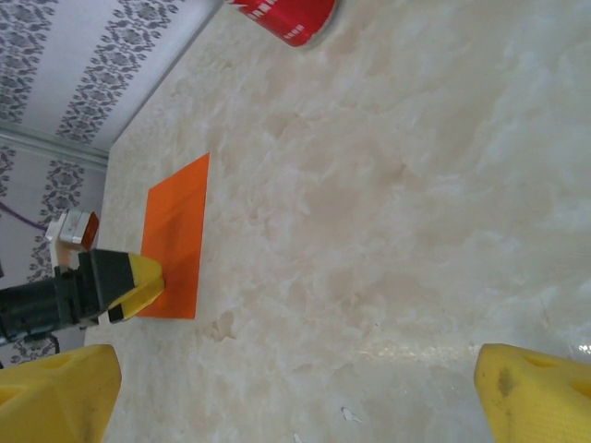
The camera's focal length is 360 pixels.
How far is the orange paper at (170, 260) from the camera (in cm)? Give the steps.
True span ≈ 19.6 cm
Edge pixels: (165, 317), (178, 171)
Span in pixels = √((178 - 165)² + (317 - 171)²) = 147 px
Distance = focal length · true span / span in pixels = 360 · 19.6 / 147 = 48.0 cm
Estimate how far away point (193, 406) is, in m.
0.36
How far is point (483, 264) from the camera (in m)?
0.18
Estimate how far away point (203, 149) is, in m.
0.45
